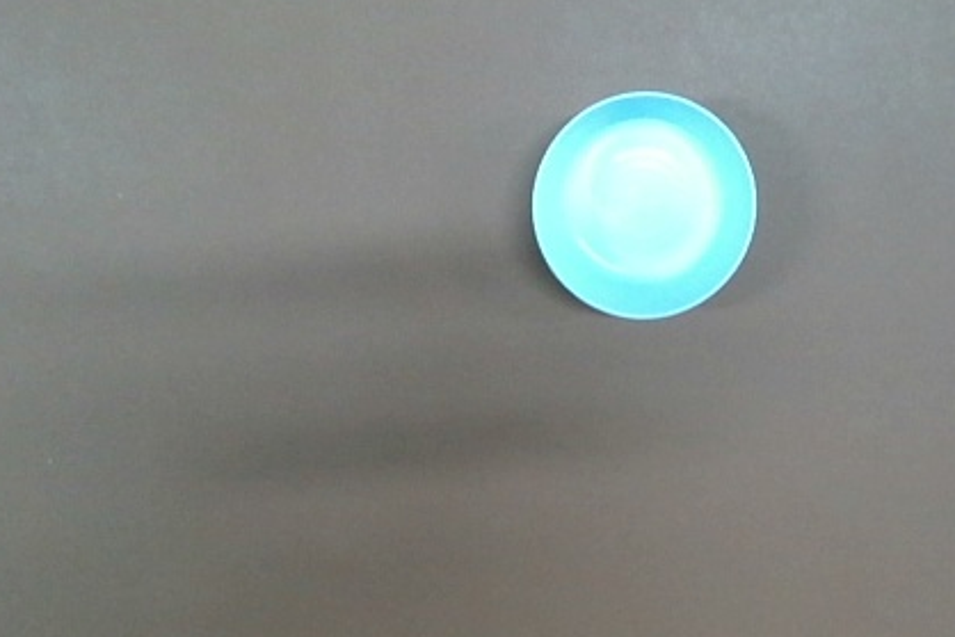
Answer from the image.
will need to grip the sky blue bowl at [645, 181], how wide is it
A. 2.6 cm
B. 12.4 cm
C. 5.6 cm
B
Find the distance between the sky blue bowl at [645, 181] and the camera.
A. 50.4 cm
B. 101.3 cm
A
